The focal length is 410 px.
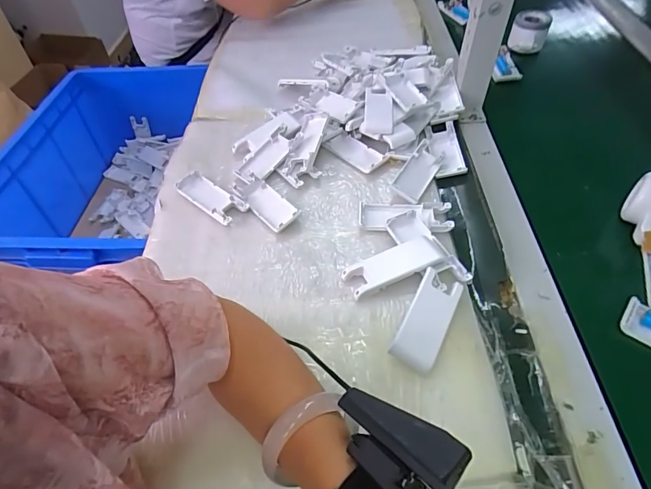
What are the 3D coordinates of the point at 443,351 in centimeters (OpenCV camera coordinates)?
(10.3, 9.4, 37.3)

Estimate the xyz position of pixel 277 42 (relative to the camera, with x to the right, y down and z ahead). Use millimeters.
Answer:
(-97, -404, 807)

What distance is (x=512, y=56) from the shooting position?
77.1 centimetres

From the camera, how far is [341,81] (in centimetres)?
66.5

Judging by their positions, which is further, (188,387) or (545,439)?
(545,439)

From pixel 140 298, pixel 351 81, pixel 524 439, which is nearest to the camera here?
pixel 140 298

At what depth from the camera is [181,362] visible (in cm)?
26.1

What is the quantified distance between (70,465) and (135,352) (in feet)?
0.206

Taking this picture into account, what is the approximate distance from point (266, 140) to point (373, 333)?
31.0 centimetres

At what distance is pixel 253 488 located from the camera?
1.053 feet

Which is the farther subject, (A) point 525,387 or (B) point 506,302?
(B) point 506,302

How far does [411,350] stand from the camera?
1.216 ft

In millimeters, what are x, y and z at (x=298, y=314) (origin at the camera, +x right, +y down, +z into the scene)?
(-28, 70, 410)

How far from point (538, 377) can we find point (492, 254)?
13.1cm

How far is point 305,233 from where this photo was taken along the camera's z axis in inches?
18.97

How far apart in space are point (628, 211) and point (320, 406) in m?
0.428

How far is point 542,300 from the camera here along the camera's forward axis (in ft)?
1.429

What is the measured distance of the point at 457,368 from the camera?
1.199 ft

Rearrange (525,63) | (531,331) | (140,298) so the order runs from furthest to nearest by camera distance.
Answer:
(525,63), (531,331), (140,298)

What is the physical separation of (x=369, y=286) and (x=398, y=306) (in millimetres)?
35

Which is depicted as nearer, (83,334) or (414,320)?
(83,334)

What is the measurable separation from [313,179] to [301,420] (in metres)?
0.342

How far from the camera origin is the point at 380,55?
2.390ft
